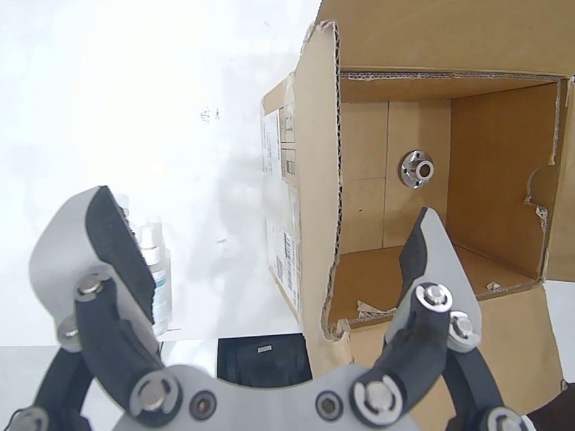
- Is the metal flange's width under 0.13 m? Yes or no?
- yes
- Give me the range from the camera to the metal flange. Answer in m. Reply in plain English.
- Close to 0.445 m.
